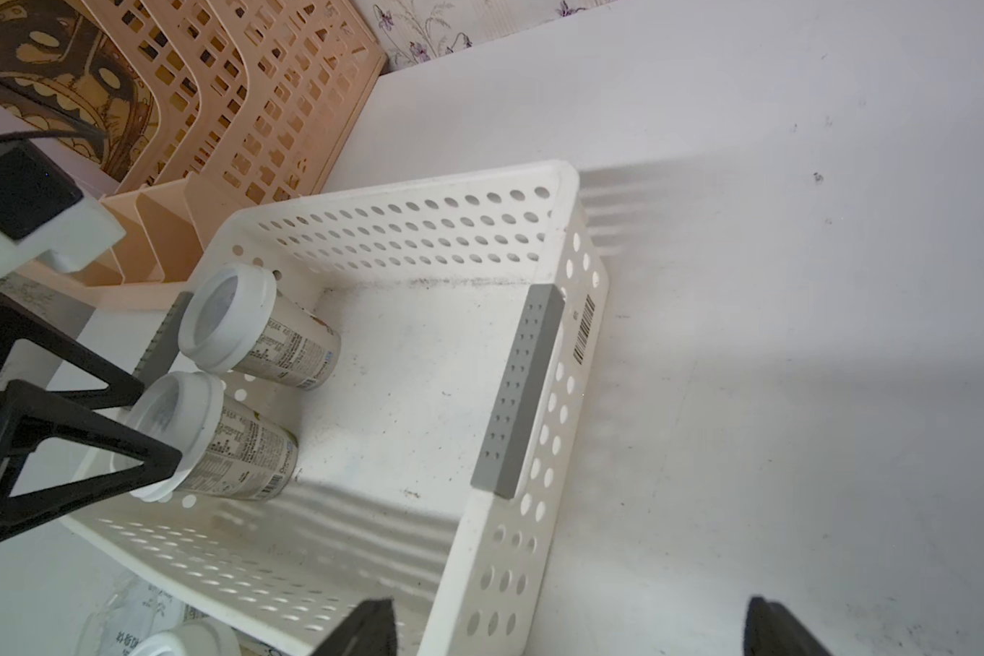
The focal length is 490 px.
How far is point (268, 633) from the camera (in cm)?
16.8
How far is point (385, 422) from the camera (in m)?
0.319
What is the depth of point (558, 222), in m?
0.227
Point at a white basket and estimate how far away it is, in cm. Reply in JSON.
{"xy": [378, 526], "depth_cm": 28.5}
